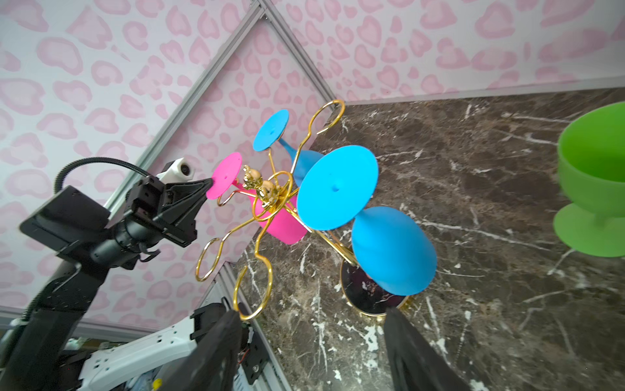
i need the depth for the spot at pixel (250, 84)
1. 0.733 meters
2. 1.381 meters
1
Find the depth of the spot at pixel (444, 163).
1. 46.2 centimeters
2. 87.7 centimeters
1
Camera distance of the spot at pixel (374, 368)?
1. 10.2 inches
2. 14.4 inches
2
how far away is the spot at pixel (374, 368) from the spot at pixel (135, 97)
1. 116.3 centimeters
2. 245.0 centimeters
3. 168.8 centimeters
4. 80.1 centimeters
4
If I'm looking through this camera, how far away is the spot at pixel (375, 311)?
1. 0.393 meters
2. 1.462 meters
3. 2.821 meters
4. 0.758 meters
1
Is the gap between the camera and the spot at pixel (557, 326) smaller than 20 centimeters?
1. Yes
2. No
2
